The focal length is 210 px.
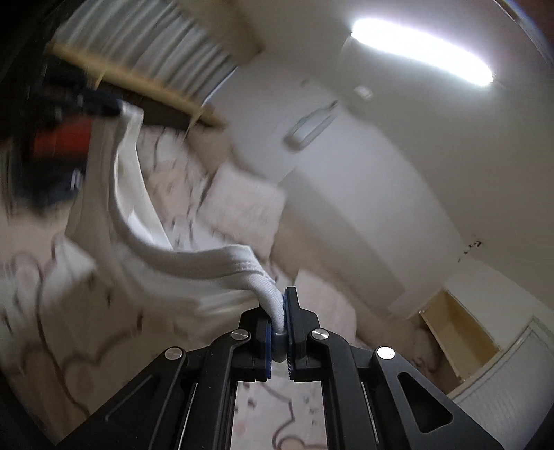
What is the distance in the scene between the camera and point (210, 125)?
3.847 feet

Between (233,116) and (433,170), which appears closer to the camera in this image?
(433,170)

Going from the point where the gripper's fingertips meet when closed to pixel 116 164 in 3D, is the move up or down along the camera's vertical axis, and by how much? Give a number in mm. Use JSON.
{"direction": "up", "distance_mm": 90}

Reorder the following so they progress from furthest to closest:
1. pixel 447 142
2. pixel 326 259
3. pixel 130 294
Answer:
pixel 326 259
pixel 447 142
pixel 130 294

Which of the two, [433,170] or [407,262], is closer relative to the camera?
[433,170]

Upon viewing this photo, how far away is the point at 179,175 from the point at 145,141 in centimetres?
23.6

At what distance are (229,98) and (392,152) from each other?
1165 mm

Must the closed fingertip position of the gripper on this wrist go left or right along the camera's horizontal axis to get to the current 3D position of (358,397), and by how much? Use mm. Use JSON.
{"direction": "right", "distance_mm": 21}

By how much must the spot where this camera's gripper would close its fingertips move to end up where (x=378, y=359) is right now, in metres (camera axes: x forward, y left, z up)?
(-0.071, -0.033, -0.005)

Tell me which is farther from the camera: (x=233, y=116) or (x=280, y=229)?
(x=233, y=116)

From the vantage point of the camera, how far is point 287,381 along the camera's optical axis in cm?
53.8

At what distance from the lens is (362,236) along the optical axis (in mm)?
1289

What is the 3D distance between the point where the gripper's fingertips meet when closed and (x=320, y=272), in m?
1.01

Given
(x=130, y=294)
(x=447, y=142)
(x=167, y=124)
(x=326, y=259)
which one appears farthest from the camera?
(x=326, y=259)

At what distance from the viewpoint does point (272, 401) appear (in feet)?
1.45

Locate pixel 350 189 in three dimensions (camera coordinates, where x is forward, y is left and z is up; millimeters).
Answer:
(1244, -444, 296)

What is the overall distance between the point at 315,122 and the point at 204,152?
649 mm

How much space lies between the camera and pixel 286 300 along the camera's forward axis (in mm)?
105

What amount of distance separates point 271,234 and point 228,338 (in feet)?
3.03

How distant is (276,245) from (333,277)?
14.89 inches

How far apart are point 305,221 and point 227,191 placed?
0.59 metres

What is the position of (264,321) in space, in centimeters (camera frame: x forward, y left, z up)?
(8.8, 0.6, -3.7)

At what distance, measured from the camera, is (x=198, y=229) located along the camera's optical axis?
2.678ft

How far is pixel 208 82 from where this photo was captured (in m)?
1.13

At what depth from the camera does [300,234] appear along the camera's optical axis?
1.19 m

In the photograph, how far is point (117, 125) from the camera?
11.8 centimetres

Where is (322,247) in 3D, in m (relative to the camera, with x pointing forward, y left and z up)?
(1.247, -0.256, -0.060)
